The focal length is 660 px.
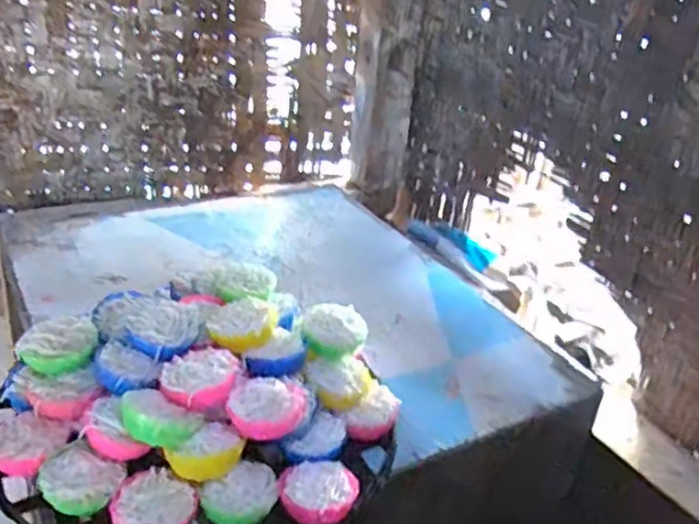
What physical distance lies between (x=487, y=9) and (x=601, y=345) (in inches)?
22.47

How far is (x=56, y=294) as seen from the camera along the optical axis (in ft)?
2.531

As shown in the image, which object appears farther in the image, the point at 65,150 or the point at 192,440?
the point at 65,150

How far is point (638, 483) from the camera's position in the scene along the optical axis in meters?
0.786

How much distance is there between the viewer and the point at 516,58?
3.418 feet

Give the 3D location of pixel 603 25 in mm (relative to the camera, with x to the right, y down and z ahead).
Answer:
(339, -317, 883)

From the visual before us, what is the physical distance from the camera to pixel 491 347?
0.760 m

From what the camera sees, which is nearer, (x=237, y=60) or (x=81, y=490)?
(x=81, y=490)

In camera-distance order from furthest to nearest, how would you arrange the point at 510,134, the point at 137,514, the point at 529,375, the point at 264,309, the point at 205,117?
the point at 205,117 > the point at 510,134 > the point at 529,375 > the point at 264,309 > the point at 137,514

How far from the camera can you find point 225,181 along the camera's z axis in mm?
1289

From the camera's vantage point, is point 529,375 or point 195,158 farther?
point 195,158

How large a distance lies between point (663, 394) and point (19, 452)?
776 mm

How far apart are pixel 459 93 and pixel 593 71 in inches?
11.68

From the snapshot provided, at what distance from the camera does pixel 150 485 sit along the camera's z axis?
49.2cm

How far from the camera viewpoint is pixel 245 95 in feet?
4.041

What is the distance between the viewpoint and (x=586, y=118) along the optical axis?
0.939 m

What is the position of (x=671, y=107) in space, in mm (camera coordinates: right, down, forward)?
(397, -190, 813)

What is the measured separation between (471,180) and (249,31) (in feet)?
1.573

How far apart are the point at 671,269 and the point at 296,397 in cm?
57.0

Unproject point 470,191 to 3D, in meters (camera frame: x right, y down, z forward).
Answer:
(0.224, -0.132, 1.226)

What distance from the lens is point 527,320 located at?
1099 millimetres

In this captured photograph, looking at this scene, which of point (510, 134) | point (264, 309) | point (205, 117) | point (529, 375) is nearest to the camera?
point (264, 309)

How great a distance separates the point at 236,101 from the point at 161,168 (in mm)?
186
